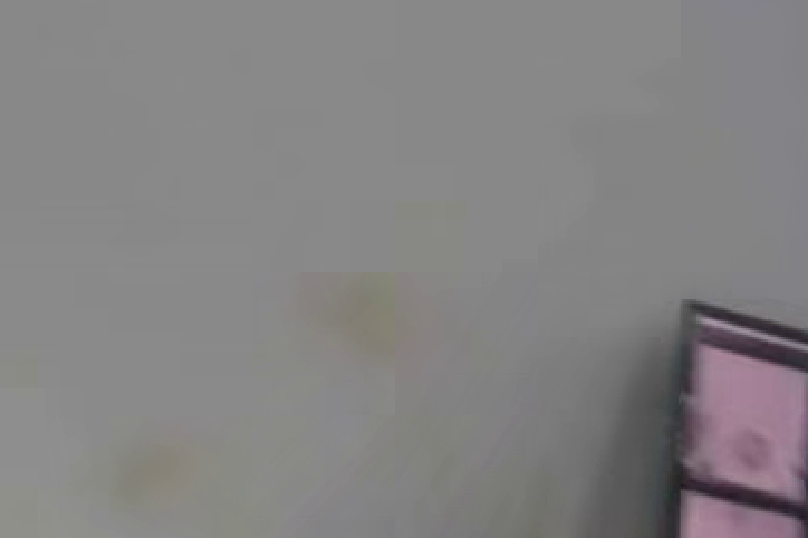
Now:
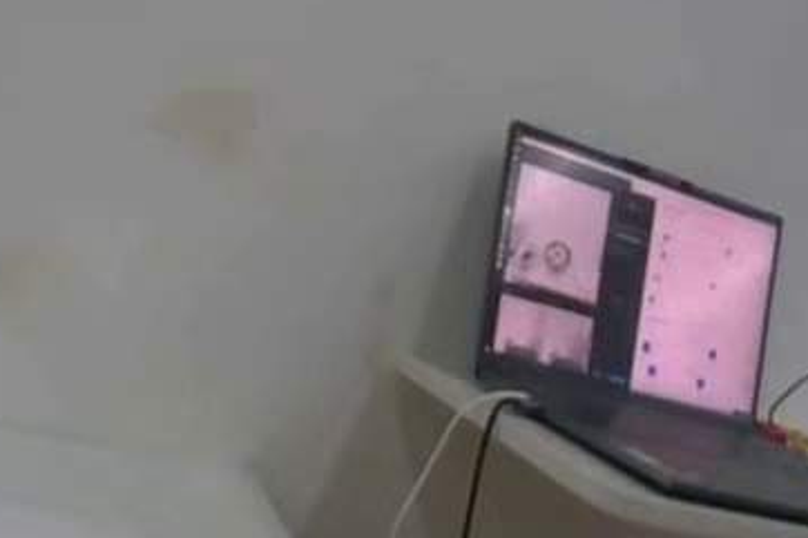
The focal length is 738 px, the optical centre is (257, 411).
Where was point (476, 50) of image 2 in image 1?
[642, 227]
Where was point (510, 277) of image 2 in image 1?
[695, 473]
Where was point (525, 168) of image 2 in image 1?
[705, 350]
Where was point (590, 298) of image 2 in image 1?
[797, 496]
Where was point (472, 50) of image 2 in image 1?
[637, 228]
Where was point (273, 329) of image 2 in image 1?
[421, 522]
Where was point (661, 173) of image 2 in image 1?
out of view
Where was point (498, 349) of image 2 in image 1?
out of view
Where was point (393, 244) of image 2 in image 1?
[554, 431]
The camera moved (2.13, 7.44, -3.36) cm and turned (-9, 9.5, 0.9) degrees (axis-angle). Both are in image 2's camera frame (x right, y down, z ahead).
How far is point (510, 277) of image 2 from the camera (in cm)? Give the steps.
Match in image 1: (695, 473)
Lens distortion: small
Corrected for the turn = (695, 473) rotated by (9, -9.5, -0.9) degrees = (543, 351)
Shift in y = 351 - 277 = 74 px
Pixels from centre = 351 - 411 = -60 px
Depth = (focal length * move down - pixels from centre * move ahead) / shift = (738 * 7.44 - (-60) * (-3.36)) / 74 = (5490.72 - 201.6) / 74 = 5289.12 / 74 = 71.5 cm
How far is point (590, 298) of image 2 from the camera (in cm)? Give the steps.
Match in image 1: (797, 496)
Lens distortion: small
Corrected for the turn = (797, 496) rotated by (9, -9.5, -0.9) degrees = (626, 370)
Shift in y = 370 - 298 = 72 px
Pixels from centre = 370 - 411 = -41 px
Depth = (focal length * move down - pixels from centre * move ahead) / shift = (738 * 7.44 - (-41) * (-3.36)) / 72 = (5490.72 - 137.76) / 72 = 5352.96 / 72 = 74.3 cm
